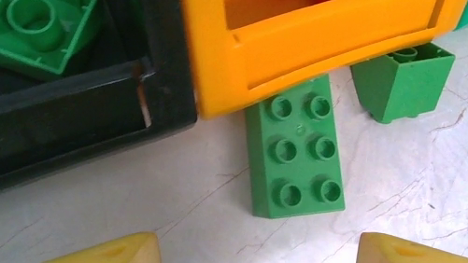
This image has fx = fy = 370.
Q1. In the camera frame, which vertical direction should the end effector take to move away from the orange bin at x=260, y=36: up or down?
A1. Down

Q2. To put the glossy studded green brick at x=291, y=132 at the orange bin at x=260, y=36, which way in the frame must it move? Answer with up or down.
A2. Up

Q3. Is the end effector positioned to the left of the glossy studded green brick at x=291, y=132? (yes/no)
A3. Yes

